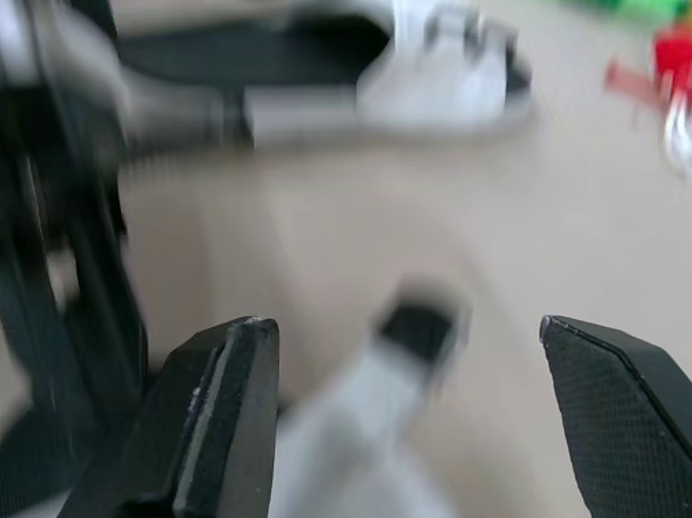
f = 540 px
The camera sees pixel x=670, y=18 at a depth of 53.4 cm.
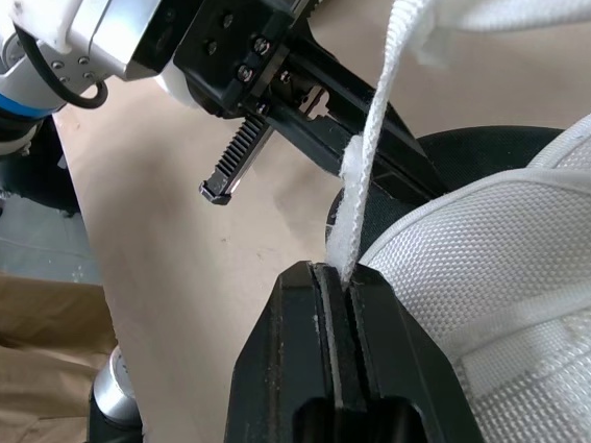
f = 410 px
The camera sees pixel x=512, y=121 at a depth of 15.9 cm.
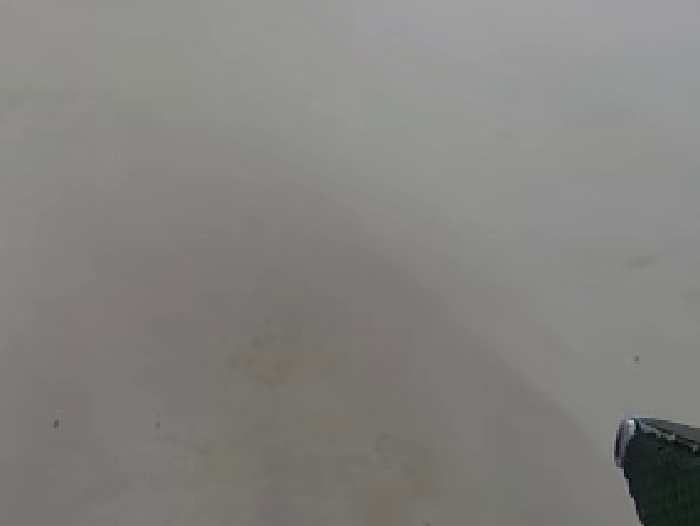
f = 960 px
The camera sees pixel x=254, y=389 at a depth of 16.8 cm.
